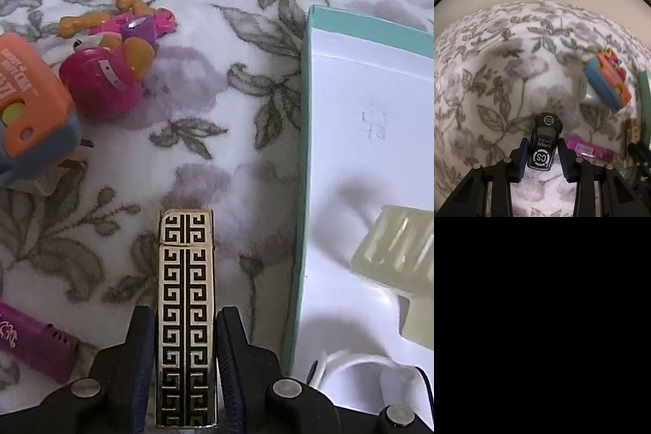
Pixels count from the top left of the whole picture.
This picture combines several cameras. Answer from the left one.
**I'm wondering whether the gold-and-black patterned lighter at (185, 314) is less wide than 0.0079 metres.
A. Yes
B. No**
B

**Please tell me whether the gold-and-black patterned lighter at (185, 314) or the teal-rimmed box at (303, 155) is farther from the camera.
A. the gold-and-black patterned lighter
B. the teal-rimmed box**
B

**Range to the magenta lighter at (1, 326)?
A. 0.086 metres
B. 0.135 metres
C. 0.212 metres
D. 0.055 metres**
B

